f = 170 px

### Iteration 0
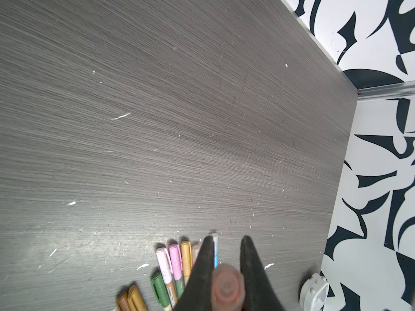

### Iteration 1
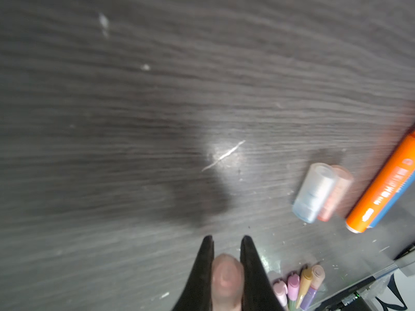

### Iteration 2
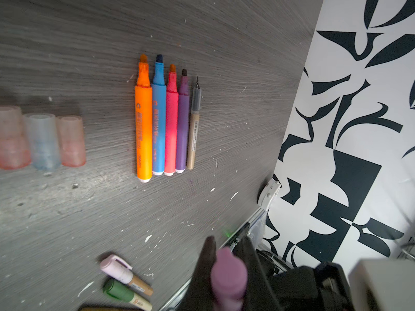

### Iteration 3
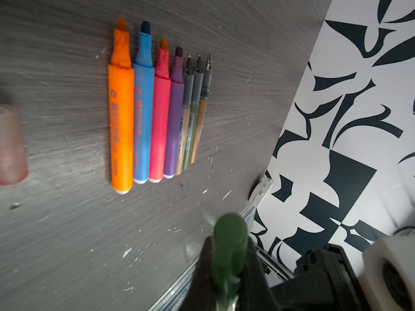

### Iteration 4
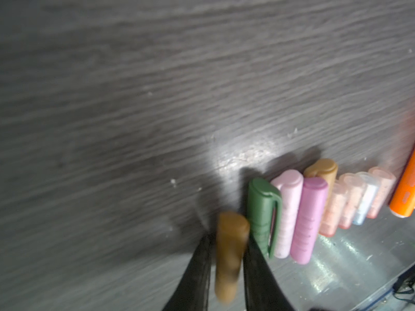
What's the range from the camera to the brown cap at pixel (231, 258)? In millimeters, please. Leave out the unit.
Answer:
85
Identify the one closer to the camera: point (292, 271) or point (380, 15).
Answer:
point (380, 15)
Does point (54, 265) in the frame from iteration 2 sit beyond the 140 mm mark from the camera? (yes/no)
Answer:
yes
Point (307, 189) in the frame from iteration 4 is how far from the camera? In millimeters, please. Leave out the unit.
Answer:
84
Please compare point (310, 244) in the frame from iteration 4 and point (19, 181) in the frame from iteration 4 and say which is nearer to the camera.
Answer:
point (19, 181) in the frame from iteration 4
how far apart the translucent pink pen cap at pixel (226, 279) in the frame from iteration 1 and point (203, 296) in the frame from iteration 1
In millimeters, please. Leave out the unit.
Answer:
11
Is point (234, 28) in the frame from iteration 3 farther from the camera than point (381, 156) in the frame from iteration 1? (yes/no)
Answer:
yes
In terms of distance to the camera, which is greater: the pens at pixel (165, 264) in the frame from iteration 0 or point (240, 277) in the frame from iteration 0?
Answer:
pens at pixel (165, 264) in the frame from iteration 0
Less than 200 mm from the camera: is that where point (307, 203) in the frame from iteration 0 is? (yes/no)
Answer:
no
